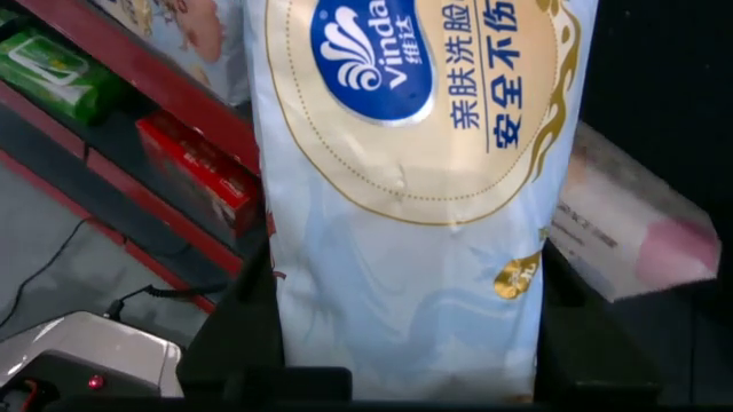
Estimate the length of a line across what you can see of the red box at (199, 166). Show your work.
True size ≈ 25.2 cm
Edges: (150, 116), (253, 221)
Size in pixels = √((253 − 150)² + (221 − 116)²) = 147 px
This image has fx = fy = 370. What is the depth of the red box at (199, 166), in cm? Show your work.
Distance from the camera = focal length × true size / size in pixels = 370 × 25.2 / 147 = 63.4 cm
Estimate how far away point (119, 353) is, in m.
0.832
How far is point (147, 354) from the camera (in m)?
0.846
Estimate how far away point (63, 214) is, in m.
1.134
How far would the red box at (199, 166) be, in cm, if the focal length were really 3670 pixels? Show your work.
Distance from the camera = focal length × true size / size in pixels = 3670 × 25.2 / 147 = 629.1 cm
